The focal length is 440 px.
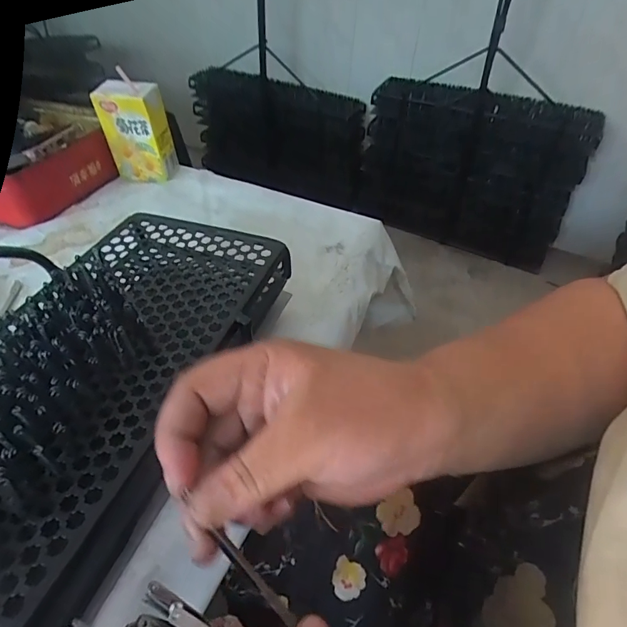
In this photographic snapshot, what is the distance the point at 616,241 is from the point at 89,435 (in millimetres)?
1542

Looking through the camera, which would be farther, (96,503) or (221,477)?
(96,503)

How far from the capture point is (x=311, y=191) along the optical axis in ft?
4.990

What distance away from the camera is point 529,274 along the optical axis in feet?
4.256

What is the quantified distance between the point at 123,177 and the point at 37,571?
0.478m

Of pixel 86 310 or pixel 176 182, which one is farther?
pixel 176 182

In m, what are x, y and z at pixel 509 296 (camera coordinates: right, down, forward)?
(0.549, -0.046, 1.240)

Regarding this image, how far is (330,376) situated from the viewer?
0.188m

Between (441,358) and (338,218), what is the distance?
303 millimetres

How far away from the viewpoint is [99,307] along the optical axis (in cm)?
27.4

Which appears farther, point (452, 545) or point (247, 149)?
point (247, 149)

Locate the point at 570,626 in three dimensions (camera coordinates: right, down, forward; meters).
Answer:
(0.109, 0.132, 0.187)

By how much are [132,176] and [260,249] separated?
0.995 ft

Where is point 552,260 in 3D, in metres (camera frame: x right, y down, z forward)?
(0.715, -0.158, 1.327)

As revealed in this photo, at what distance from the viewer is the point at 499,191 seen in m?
1.281

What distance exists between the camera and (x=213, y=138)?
4.731ft

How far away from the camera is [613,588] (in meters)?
0.159

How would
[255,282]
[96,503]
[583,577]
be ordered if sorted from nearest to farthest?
[583,577] → [96,503] → [255,282]

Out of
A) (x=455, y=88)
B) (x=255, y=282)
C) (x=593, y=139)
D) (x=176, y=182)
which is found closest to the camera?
(x=255, y=282)

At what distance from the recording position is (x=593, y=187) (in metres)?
1.226

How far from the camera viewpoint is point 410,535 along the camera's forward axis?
29.0cm

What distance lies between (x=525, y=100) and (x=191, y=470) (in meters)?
1.430

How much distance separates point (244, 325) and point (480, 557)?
19.2 centimetres
